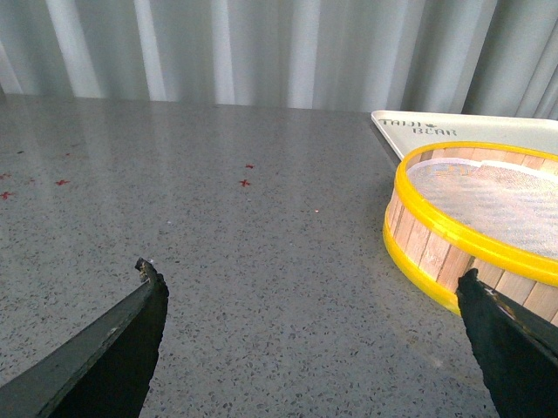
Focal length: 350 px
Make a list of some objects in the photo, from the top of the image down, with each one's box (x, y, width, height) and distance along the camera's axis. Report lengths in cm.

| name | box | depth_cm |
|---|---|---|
| white board | [371, 111, 187, 47] | 60.8 |
| round wooden tray | [384, 142, 174, 184] | 24.9 |

